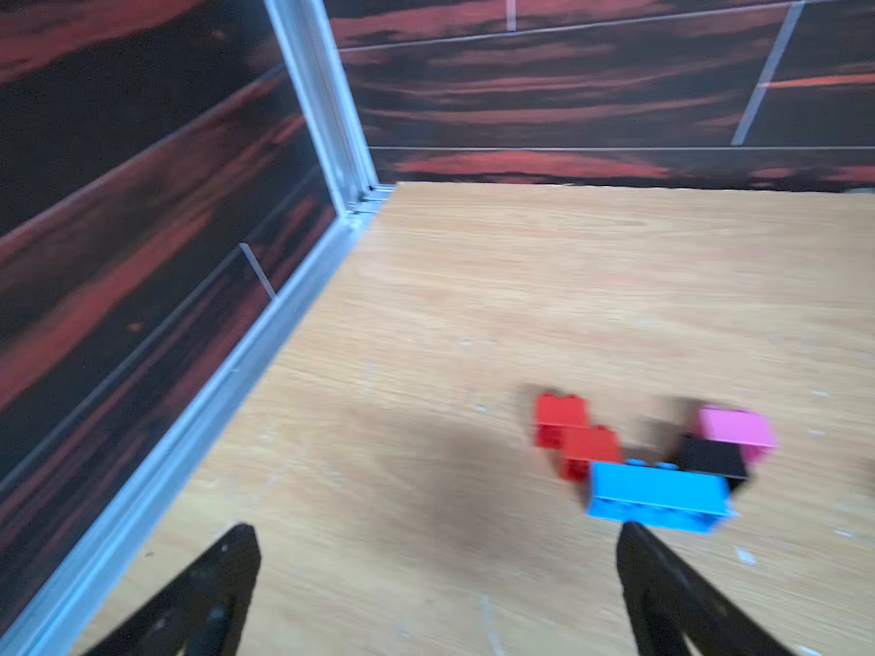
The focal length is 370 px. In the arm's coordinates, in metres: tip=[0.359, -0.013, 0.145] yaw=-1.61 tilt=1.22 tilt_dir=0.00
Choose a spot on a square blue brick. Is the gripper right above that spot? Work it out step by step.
Square blue brick: at (648, 495)
Where the gripper would land: (463, 621)
Gap right in the picture ≈ 0.102 m
Gap up in the picture ≈ 0.044 m
Picture right, in the arm's axes = (cos(yaw), sin(yaw)) = (cos(-1.61), sin(-1.61)) = (-0.039, -0.999)
Picture up, in the arm's axes = (-sin(yaw), cos(yaw)) = (0.999, -0.039)
Move = gap right * picture right + gap up * picture up = 0.102 * (-0.039, -0.999) + 0.044 * (0.999, -0.039) = (0.040, -0.104) m
New position = tip + move = (0.359, -0.013) + (0.040, -0.104) = (0.399, -0.117) m
Distance to move = sqrt(0.040^2 + (-0.104)^2) = 0.111 m
Lined up (within 0.02 m)? 0.111 >= 0.02, so no
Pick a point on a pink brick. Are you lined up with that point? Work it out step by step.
Pink brick: at (739, 427)
Where the gripper would land: (463, 621)
Gap right in the picture ≈ 0.164 m
Gap up in the picture ≈ 0.075 m
Picture right, in the arm's axes = (cos(yaw), sin(yaw)) = (cos(-1.61), sin(-1.61)) = (-0.039, -0.999)
Picture up, in the arm's axes = (-sin(yaw), cos(yaw)) = (0.999, -0.039)
Move = gap right * picture right + gap up * picture up = 0.164 * (-0.039, -0.999) + 0.075 * (0.999, -0.039) = (0.069, -0.167) m
New position = tip + move = (0.359, -0.013) + (0.069, -0.167) = (0.428, -0.180) m
Distance to move = sqrt(0.069^2 + (-0.167)^2) = 0.181 m
Lined up (within 0.02 m)? 0.181 >= 0.02, so no
